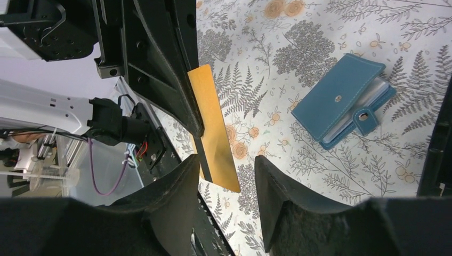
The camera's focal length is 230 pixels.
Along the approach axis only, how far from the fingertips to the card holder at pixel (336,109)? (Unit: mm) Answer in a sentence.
The remaining forward travel before the fingers are even with the card holder is 103 mm.
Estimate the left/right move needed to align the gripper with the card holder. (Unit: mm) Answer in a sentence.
The lateral move that lines the hand up with the card holder is 123 mm to the right.
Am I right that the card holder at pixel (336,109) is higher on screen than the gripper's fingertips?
Yes.
